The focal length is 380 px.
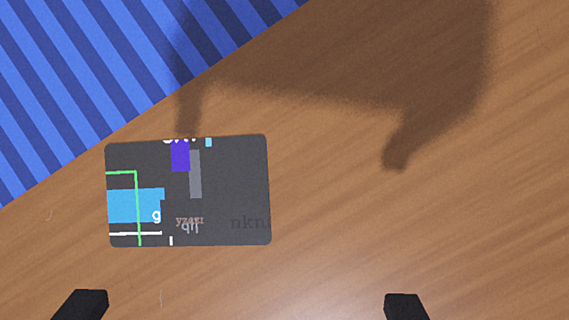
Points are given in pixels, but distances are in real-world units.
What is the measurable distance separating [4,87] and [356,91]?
0.189 metres

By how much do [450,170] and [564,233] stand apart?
55 mm

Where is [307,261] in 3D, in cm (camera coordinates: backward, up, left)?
(-18.6, -4.9, -1.1)

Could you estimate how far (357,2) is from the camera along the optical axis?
0.586 feet

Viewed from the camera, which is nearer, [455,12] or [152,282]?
[455,12]

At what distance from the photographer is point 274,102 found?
186 mm

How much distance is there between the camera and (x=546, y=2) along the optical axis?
0.166 meters

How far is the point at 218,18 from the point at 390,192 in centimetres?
11.9

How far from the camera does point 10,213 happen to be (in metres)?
0.211

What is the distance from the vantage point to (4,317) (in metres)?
0.213

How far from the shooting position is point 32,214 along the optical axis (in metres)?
0.209

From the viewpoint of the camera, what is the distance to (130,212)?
0.652ft

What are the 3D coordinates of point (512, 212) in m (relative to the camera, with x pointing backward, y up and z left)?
(-0.171, -0.023, -0.101)

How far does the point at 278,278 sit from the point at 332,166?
0.061 m

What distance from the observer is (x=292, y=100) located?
185 mm
